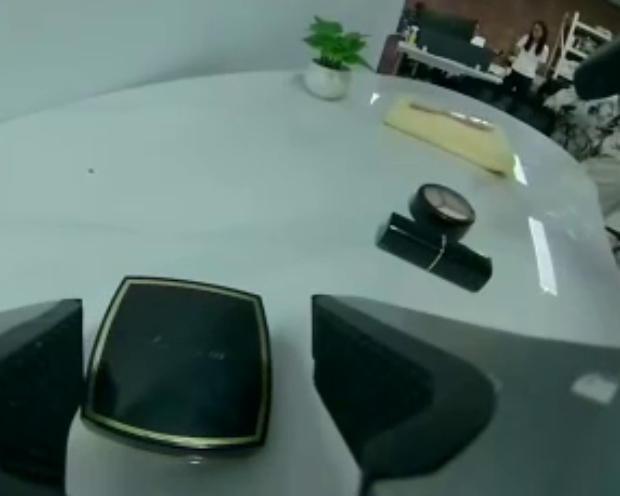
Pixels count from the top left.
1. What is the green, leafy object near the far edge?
It is a small plant in a white pot.
2. Who is nearer to the camera, the spot at column 254, row 76 or the square black compact at column 176, row 358?
It's the square black compact at column 176, row 358.
3. Give me the depth of the spot at column 191, row 206.
Somewhere near 200 mm.
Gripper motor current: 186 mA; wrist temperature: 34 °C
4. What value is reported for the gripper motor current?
186 mA
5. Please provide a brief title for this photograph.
Gripper Approaching Cosmetics
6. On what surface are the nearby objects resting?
A glossy white table
